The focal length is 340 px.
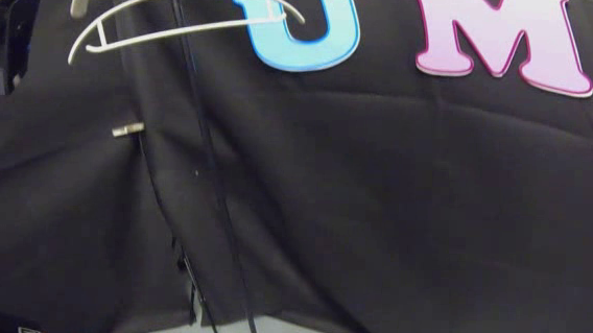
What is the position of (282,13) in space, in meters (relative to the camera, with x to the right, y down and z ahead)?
(-0.016, -0.401, 0.680)

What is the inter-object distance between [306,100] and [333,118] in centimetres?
8.0

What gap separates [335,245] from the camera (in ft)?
2.67

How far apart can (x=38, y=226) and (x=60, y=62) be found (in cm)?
61.3

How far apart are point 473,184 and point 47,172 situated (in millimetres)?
1133

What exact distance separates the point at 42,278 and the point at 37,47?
888 mm

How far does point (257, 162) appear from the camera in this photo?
2.928 feet

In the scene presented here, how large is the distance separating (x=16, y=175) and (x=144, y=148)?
0.44m

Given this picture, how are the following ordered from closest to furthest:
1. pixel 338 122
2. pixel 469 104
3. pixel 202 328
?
pixel 469 104 → pixel 338 122 → pixel 202 328

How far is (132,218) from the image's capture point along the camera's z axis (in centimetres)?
101.6

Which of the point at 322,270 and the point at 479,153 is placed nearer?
the point at 479,153

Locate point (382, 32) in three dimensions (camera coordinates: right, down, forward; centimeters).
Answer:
(17.6, -31.5, 60.7)

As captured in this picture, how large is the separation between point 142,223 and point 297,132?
65.9 centimetres

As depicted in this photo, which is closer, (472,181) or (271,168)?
(472,181)

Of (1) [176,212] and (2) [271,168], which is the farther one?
(1) [176,212]

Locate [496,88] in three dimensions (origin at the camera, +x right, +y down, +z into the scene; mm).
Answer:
(364, -190, 518)

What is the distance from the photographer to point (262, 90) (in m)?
0.81

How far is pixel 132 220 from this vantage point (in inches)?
40.03

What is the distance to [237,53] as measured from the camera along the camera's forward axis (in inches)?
31.97

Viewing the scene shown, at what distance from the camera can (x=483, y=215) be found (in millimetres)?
586

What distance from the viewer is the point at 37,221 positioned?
79.8 cm

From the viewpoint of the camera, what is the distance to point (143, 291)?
3.399 ft

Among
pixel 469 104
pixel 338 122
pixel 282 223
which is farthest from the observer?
pixel 282 223
